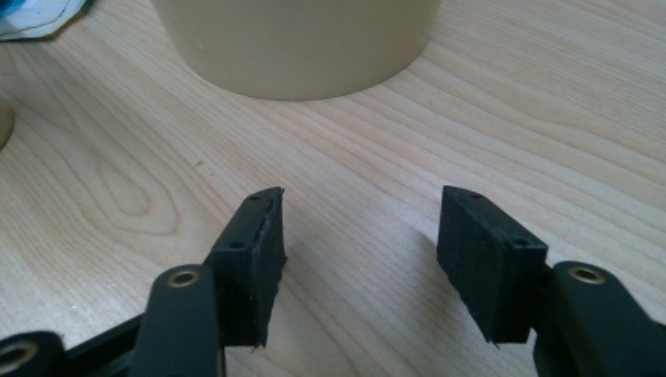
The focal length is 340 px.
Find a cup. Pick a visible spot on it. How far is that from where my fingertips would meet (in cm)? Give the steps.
Where the fingertips would meet: at (359, 208), depth ≈ 11.2 cm
Cup: at (274, 49), depth ≈ 12.2 cm
Forward = object depth − fingertip depth = 12.2 − 11.2 = 1.0 cm
Right of the fingertips ≈ -3.0 cm
Down from the fingertips ≈ -5.6 cm
Distance = √(forward² + right² + down²) = √(1.0² + (-3.0)² + (-5.6)²) = 6.4 cm
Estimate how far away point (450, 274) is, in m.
0.09
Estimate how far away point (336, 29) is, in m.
0.12
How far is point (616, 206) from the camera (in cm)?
11.8
